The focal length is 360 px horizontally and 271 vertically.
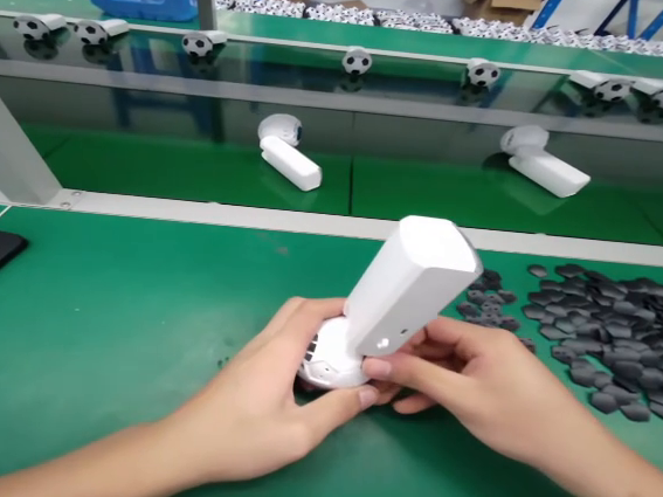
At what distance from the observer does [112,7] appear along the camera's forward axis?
81.0cm

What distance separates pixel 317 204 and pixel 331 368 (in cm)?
27.9

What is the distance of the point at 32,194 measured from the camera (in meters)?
0.343

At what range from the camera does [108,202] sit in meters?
0.371

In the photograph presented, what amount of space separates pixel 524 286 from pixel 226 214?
1.050ft

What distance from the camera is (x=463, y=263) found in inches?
6.16

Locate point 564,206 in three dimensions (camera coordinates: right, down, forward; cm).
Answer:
(33.4, -8.3, 55.3)

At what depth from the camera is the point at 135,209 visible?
0.364 metres

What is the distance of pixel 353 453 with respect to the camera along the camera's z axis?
26.9cm

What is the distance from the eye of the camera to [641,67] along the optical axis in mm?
1850

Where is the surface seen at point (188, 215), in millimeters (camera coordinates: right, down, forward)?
(-149, -46, 364)

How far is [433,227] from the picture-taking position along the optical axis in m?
0.175

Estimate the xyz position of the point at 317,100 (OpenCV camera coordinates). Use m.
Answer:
(-0.032, -0.447, 0.787)

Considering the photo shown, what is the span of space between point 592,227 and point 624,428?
31.1cm

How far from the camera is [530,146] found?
1.755 ft
